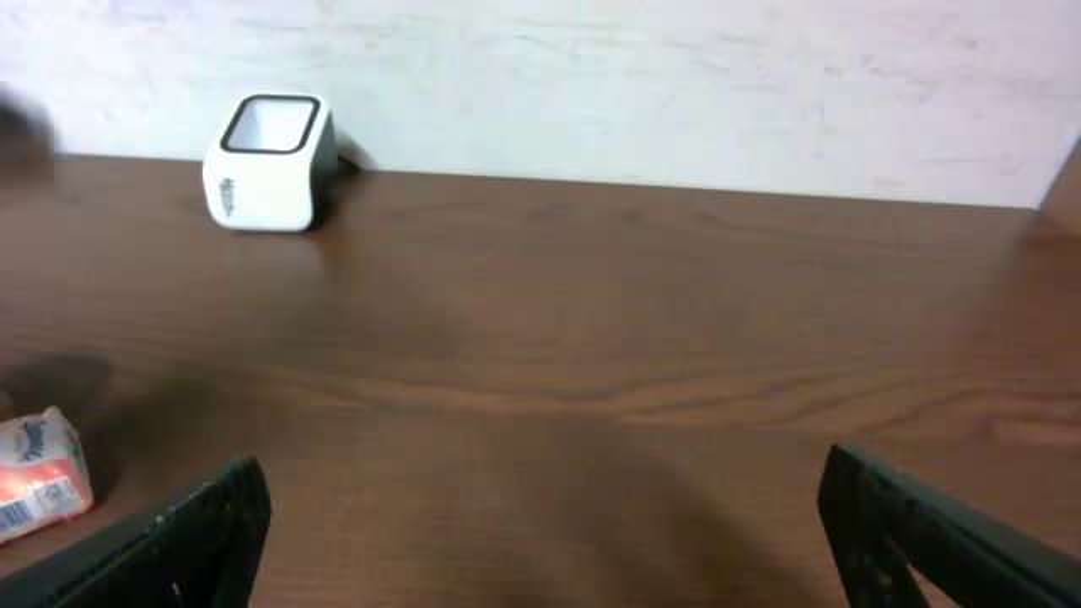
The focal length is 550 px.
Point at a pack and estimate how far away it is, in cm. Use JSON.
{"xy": [36, 473], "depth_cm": 23.5}
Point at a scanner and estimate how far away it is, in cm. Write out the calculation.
Location: (271, 161)
Edge pixels: (205, 162), (336, 162)
Size in the image = 336 - 205 = 131 px
True size ≈ 10.9 cm
Depth = focal length × true size / size in the image = 550 × 10.9 / 131 = 45.8 cm
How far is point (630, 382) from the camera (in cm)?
33.6
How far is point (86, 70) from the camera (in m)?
0.539
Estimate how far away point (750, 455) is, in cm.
29.4
